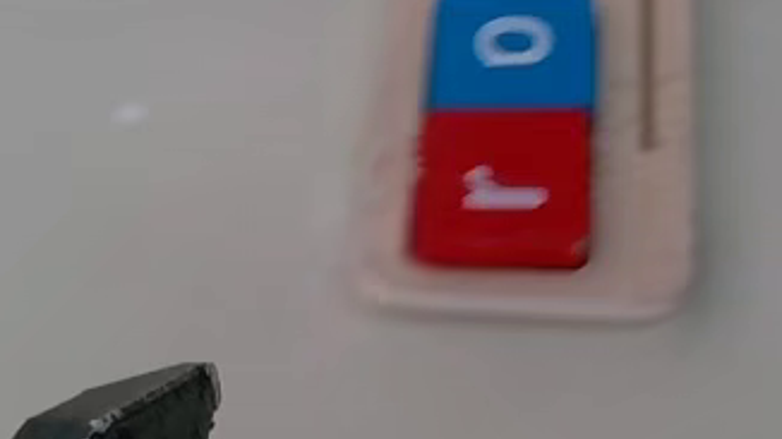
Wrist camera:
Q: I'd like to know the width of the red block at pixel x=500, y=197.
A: ~3.1cm
